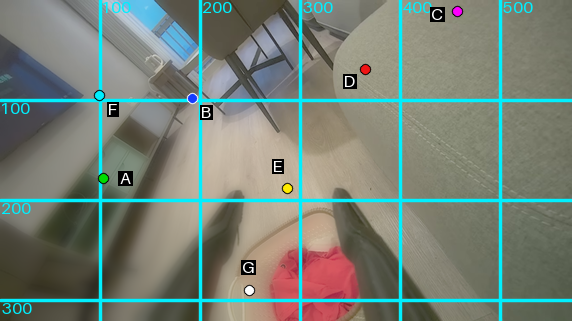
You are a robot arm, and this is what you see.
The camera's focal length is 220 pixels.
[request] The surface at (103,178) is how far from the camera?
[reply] Depth: 149.3cm.
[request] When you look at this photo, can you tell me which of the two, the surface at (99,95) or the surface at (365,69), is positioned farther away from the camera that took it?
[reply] It would be the surface at (99,95).
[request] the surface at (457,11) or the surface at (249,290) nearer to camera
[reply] the surface at (457,11)
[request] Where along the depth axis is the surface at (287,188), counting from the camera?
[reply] It's about 82.8cm away.
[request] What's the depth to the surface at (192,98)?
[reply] That's 326.2cm.
